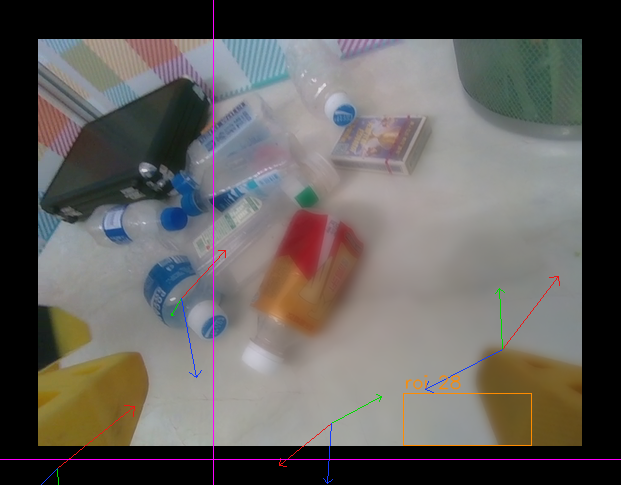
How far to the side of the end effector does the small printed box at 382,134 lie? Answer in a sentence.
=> It comes to 2.9 in to the right.
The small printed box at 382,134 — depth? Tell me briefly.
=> Looks like 13.1 in.
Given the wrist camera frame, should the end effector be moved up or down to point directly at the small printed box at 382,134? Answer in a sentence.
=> Nudge it up.
